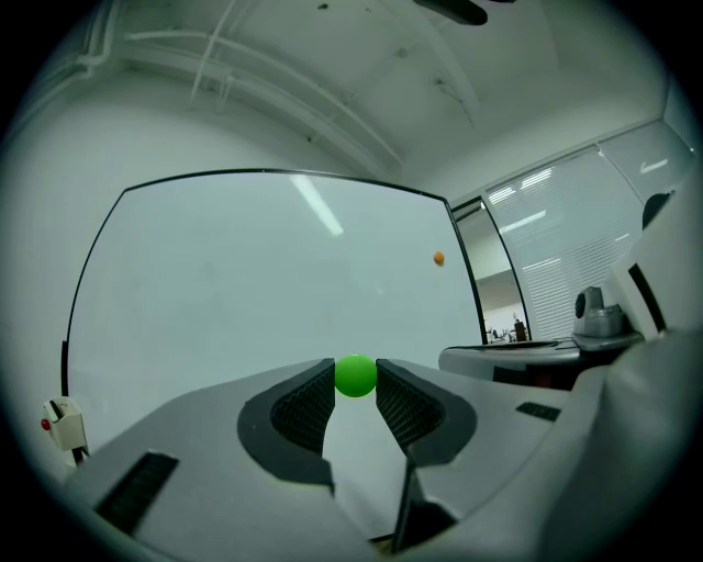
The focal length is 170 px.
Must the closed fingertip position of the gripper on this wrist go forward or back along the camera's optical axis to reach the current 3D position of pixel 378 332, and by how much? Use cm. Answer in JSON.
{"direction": "forward", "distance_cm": 16.9}

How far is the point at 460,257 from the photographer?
0.39 meters

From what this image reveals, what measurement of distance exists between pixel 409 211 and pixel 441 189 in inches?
60.65

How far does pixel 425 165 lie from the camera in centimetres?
167.4

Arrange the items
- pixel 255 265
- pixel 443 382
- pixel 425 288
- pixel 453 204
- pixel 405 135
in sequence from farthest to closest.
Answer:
pixel 405 135
pixel 453 204
pixel 425 288
pixel 255 265
pixel 443 382

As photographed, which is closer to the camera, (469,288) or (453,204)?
(469,288)

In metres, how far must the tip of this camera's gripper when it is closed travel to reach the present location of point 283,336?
0.18

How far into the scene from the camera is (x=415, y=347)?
11.06 inches

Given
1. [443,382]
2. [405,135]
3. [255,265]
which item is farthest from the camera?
[405,135]

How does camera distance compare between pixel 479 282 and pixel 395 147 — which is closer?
pixel 479 282

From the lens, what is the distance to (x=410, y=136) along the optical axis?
1730 millimetres

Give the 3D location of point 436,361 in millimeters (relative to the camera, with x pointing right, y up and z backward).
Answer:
(157, -157, -277)

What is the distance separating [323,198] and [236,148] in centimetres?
138.8

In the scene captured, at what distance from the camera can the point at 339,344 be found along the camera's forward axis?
259 mm

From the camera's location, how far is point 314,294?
28.1 centimetres

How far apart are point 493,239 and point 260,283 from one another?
1.88m

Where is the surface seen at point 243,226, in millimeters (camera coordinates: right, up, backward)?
(-229, 110, -297)

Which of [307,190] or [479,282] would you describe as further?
[479,282]

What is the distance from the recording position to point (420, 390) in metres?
0.06

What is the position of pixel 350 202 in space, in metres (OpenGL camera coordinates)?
(-0.008, 0.186, -0.377)

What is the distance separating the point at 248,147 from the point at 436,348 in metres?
1.83

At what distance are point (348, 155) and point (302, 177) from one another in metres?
2.05

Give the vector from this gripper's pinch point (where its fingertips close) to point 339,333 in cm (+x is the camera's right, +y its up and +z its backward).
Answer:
(-3.1, -3.5, -15.5)

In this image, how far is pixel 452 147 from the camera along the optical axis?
1412 millimetres

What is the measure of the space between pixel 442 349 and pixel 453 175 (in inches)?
73.41

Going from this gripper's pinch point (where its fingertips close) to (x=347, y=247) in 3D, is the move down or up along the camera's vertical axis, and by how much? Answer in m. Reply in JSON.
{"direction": "up", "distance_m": 0.118}

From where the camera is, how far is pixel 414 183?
176.3cm
